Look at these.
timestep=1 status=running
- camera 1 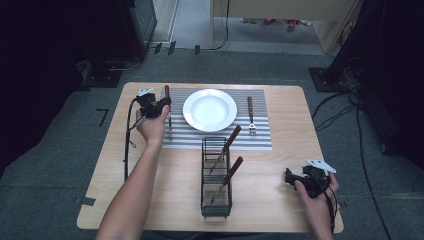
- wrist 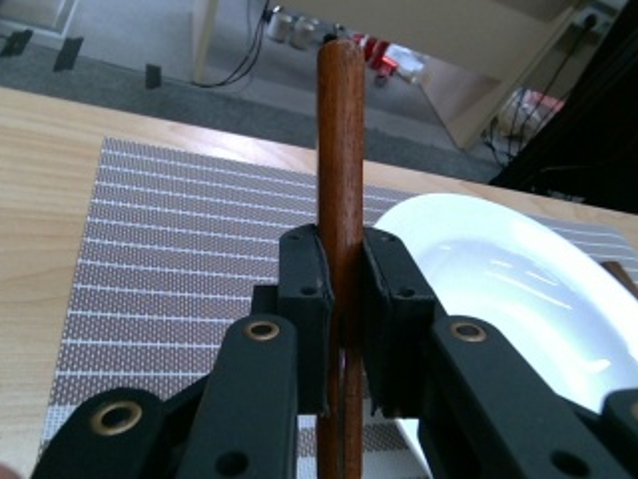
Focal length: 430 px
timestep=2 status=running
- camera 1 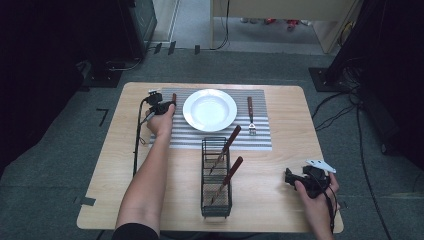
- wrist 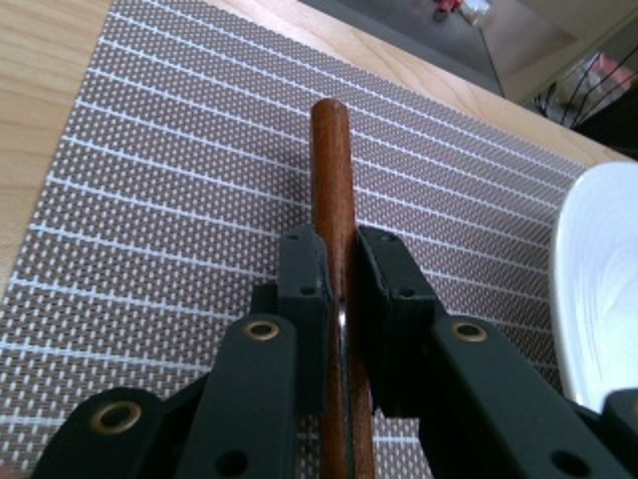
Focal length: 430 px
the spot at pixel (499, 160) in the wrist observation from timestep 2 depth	20.2 cm
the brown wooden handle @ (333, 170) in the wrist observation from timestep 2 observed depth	10.5 cm
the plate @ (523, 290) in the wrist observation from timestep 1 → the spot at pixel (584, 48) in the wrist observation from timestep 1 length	178.4 cm
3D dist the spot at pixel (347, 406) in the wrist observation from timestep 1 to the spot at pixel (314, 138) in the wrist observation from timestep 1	152.4 cm
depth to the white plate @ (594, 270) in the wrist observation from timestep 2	14.4 cm
